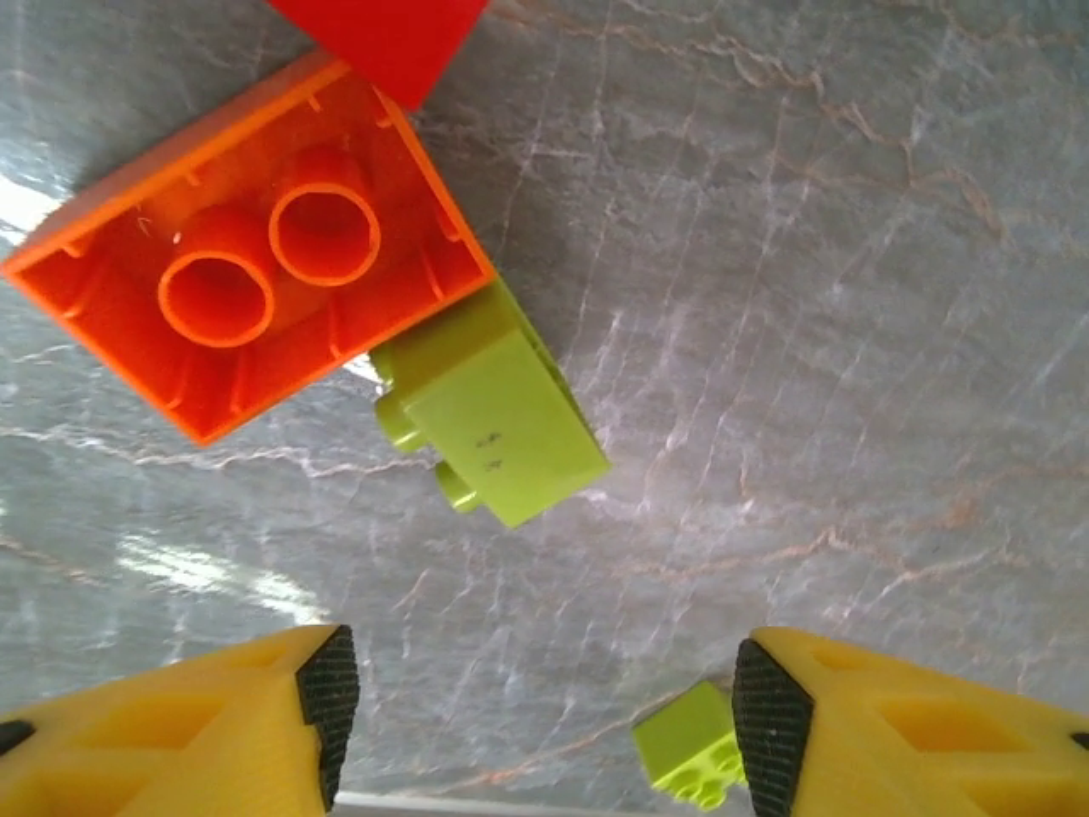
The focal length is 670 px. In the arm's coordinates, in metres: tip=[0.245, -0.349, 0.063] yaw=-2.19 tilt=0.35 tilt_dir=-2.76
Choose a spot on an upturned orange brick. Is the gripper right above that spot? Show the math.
Upturned orange brick: pixel (257, 262)
Where the gripper would land: (467, 437)
Offset right in the picture ~ -0.027 m
Offset up in the picture ~ 0.050 m
Picture right, in the arm's axes = (cos(yaw), sin(yaw)) = (cos(-2.19), sin(-2.19)) = (-0.580, -0.814)
Picture up, in the arm's axes = (-sin(yaw), cos(yaw)) = (0.814, -0.580)
Move = offset right * picture right + offset up * picture up = -0.027 * (-0.580, -0.814) + 0.050 * (0.814, -0.580) = (0.056, -0.007) m
New position = tip + move = (0.245, -0.349) + (0.056, -0.007) = (0.301, -0.356) m
Distance to move = sqrt(0.056**2 + (-0.007)**2) = 0.056 m
Lined up (within 0.02 m)? 0.056 >= 0.02, so no
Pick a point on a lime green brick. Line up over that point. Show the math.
Lime green brick: pixel (496, 411)
Where the gripper would land: (467, 437)
Offset right in the picture ~ 0.000 m
Offset up in the picture ~ 0.028 m
Picture right, in the arm's axes = (cos(yaw), sin(yaw)) = (cos(-2.19), sin(-2.19)) = (-0.580, -0.814)
Picture up, in the arm's axes = (-sin(yaw), cos(yaw)) = (0.814, -0.580)
Move = offset right * picture right + offset up * picture up = 0.000 * (-0.580, -0.814) + 0.028 * (0.814, -0.580) = (0.023, -0.016) m
New position = tip + move = (0.245, -0.349) + (0.023, -0.016) = (0.268, -0.365) m
Distance to move = sqrt(0.023**2 + (-0.016)**2) = 0.028 m
Lined up already (within 0.02 m)? 0.028 >= 0.02, so no
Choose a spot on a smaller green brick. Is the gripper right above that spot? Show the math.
Smaller green brick: pixel (696, 749)
Where the gripper would land: (467, 437)
Offset right in the picture ~ 0.057 m
Offset up in the picture ~ -0.124 m
Picture right, in the arm's axes = (cos(yaw), sin(yaw)) = (cos(-2.19), sin(-2.19)) = (-0.580, -0.814)
Picture up, in the arm's axes = (-sin(yaw), cos(yaw)) = (0.814, -0.580)
Move = offset right * picture right + offset up * picture up = 0.057 * (-0.580, -0.814) + (-0.124) * (0.814, -0.580) = (-0.134, 0.026) m
New position = tip + move = (0.245, -0.349) + (-0.134, 0.026) = (0.111, -0.323) m
Distance to move = sqrt((-0.134)**2 + 0.026**2) = 0.136 m
Lined up (within 0.02 m)? 0.136 >= 0.02, so no
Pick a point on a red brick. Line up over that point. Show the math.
Red brick: pixel (383, 34)
Where the gripper would land: (467, 437)
Offset right in the picture ~ -0.008 m
Offset up in the picture ~ 0.074 m
Picture right, in the arm's axes = (cos(yaw), sin(yaw)) = (cos(-2.19), sin(-2.19)) = (-0.580, -0.814)
Picture up, in the arm's axes = (-sin(yaw), cos(yaw)) = (0.814, -0.580)
Move = offset right * picture right + offset up * picture up = -0.008 * (-0.580, -0.814) + 0.074 * (0.814, -0.580) = (0.065, -0.036) m
New position = tip + move = (0.245, -0.349) + (0.065, -0.036) = (0.310, -0.385) m
Distance to move = sqrt(0.065**2 + (-0.036)**2) = 0.074 m
Lined up already (within 0.02 m)? 0.074 >= 0.02, so no
